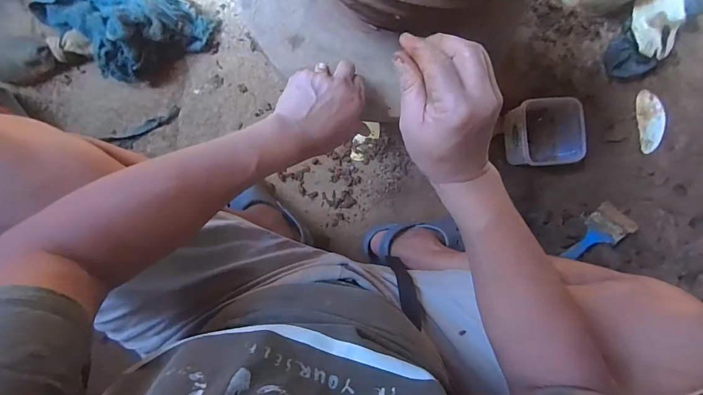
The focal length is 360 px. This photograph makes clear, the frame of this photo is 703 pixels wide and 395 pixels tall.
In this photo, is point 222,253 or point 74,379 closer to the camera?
point 74,379

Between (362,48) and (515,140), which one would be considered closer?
(362,48)

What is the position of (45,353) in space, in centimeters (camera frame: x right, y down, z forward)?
(-18.3, 9.3, 21.7)

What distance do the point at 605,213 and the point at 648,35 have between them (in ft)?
1.196

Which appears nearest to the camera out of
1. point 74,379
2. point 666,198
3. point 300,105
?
point 74,379

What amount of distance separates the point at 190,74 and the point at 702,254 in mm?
1066

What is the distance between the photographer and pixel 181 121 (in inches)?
28.96

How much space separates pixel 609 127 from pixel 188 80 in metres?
0.902

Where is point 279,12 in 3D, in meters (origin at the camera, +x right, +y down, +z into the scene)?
(-0.096, -0.249, 0.488)

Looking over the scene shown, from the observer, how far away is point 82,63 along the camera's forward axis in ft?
2.302

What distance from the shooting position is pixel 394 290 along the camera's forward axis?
1.631ft

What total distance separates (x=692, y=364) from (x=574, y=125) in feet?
1.596

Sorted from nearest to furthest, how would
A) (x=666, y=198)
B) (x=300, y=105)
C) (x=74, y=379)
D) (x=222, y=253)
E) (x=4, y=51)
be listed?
(x=74, y=379), (x=300, y=105), (x=222, y=253), (x=4, y=51), (x=666, y=198)

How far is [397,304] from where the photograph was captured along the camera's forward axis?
0.471 m

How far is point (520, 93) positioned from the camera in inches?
30.52

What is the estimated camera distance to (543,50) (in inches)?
32.22

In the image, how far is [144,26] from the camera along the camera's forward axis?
2.137 ft

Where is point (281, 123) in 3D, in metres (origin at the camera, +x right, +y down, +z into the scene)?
(-0.076, -0.080, 0.390)

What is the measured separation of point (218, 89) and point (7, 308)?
23.53 inches

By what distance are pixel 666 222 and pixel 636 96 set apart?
0.943 ft

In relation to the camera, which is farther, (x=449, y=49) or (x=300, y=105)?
(x=300, y=105)

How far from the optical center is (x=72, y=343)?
0.796ft

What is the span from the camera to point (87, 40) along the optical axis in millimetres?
671
